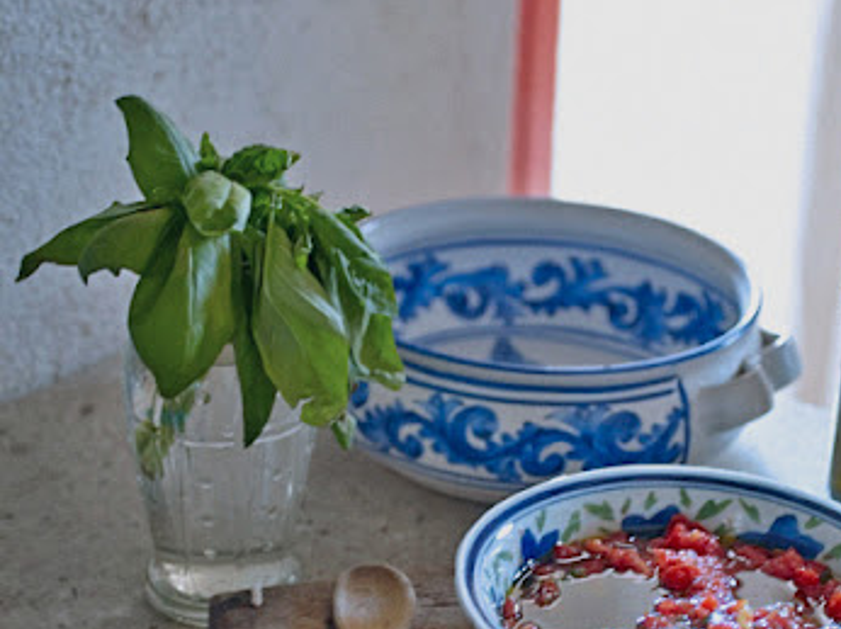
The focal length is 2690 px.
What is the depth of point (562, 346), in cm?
174.0
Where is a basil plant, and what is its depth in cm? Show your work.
Location: (236, 278)
Opposite edges: (120, 108), (397, 384)
Size in pixels = √((397 − 120)² + (384 − 108)²) = 391 px
Physical size ≈ 19.7 cm
Depth = focal length × physical size ÷ size in pixels = 2690 × 19.7 ÷ 391 = 135.5 cm
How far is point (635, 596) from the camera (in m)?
1.420
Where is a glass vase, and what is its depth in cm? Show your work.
Location: (215, 489)
Opposite edges: (198, 382), (229, 591)
Size in pixels = √((229 − 198)² + (591 − 382)²) = 211 px
Physical size ≈ 11.5 cm
Depth = focal length × physical size ÷ size in pixels = 2690 × 11.5 ÷ 211 = 146.6 cm
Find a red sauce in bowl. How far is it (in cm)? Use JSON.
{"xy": [696, 620], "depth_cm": 140.1}
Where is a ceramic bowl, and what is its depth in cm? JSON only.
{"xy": [718, 511], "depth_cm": 148.0}
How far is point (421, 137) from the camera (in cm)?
199.3
